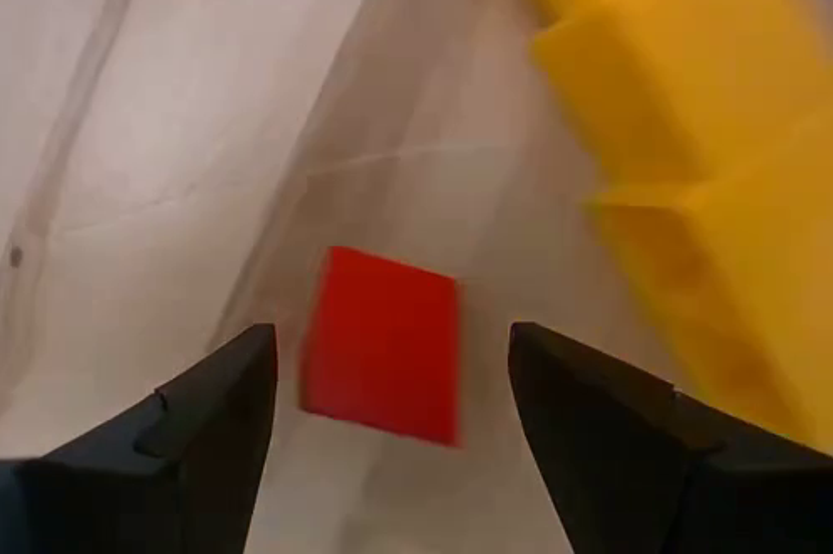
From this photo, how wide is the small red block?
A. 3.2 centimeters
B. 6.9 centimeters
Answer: A
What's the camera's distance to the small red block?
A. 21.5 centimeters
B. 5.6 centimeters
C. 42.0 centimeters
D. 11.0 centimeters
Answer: D
